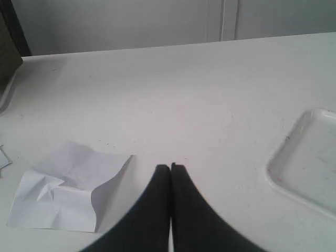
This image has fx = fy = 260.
Lateral shift needed to align the end effector with the tray seen at (310, 157)?
A. 0.186 m to the right
B. 0.186 m to the left
Answer: A
how far in front of the tool tip is the tray seen at (310, 157), along the approach
A. 0.056 m
B. 0.202 m
C. 0.381 m
D. 0.107 m
Answer: B
